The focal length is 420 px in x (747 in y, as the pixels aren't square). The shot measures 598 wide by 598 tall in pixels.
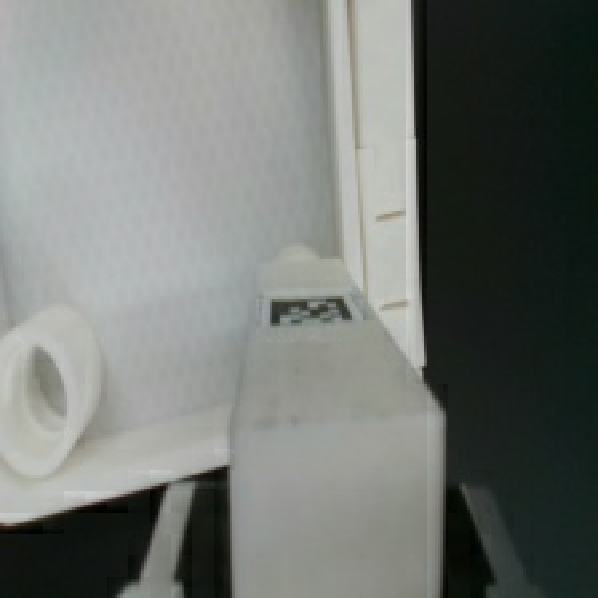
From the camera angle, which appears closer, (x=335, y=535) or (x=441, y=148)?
(x=335, y=535)

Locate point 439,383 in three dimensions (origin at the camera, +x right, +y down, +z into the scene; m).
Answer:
(0.063, 0.023, 0.194)

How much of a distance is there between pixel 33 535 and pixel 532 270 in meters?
0.24

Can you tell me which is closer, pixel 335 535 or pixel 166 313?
pixel 335 535

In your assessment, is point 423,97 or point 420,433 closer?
point 420,433

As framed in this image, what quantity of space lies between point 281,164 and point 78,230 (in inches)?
3.39

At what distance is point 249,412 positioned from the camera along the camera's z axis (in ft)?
0.20

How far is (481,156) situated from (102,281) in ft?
0.55

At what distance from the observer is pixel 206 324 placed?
18.4 centimetres

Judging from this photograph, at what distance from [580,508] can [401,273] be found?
126mm

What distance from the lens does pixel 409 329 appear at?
0.526ft

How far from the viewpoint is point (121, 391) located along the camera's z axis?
18.5 cm

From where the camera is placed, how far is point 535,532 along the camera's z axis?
8.09 inches

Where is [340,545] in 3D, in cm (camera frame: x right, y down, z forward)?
(0.6, 2.1, 6.4)

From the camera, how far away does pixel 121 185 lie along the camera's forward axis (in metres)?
0.18

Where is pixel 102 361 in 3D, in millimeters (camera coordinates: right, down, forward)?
(-87, 16, 183)

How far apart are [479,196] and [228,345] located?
117mm

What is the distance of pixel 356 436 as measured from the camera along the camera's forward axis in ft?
0.20

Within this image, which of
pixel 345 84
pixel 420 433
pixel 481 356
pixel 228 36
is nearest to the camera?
pixel 420 433

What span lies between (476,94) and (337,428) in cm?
15.2

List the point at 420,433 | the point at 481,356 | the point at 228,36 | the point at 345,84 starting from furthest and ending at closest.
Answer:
1. the point at 481,356
2. the point at 228,36
3. the point at 345,84
4. the point at 420,433

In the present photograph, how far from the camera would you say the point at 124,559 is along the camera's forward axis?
0.20 m

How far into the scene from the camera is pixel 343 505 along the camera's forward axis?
0.06 metres
